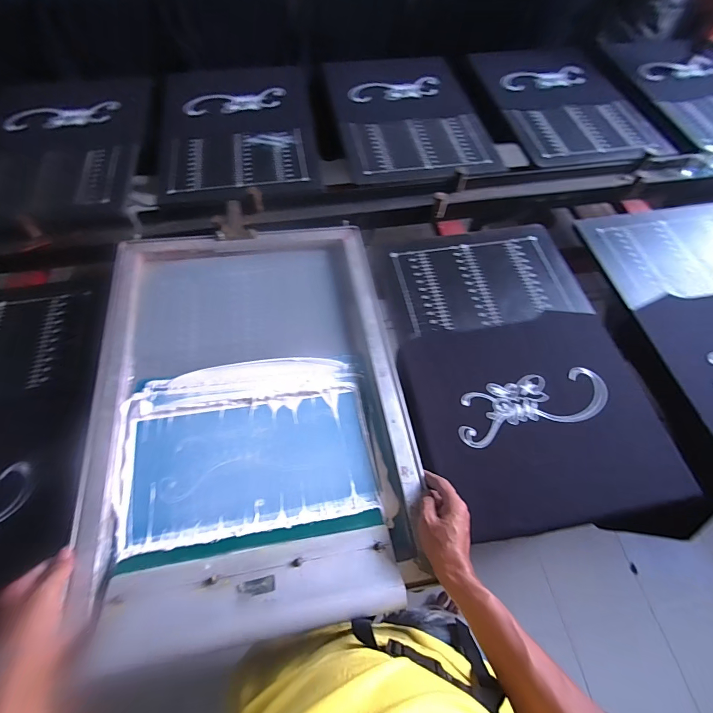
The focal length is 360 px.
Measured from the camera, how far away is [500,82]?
1.095 metres

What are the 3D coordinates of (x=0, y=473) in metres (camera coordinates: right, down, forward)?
(-0.535, 0.177, 0.539)

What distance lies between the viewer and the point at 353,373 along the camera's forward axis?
24.78 inches

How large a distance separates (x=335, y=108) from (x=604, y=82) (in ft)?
2.705

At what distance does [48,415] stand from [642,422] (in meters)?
0.989

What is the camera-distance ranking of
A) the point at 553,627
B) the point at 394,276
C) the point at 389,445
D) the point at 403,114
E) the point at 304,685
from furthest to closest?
the point at 553,627
the point at 403,114
the point at 394,276
the point at 389,445
the point at 304,685

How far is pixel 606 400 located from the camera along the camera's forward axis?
0.625m

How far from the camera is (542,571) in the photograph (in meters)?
1.222

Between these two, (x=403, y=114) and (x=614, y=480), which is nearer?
(x=614, y=480)

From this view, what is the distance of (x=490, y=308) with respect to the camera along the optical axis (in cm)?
71.6

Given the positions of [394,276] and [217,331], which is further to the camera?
[394,276]

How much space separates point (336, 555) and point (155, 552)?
0.767 ft

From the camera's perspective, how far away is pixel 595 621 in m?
1.179

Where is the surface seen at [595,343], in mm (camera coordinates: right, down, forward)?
(441, -23, 677)

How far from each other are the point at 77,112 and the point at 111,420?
3.078 feet

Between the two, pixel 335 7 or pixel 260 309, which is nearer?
pixel 260 309

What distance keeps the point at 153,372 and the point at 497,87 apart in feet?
3.990

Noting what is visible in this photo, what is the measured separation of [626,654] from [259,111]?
6.393ft

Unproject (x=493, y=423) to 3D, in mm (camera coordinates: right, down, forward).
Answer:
(228, 112, 607)

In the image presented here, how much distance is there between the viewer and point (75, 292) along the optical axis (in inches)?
27.79

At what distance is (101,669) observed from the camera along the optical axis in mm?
357

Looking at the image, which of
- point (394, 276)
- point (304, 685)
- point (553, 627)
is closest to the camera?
point (304, 685)

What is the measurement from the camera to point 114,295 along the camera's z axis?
2.109 feet
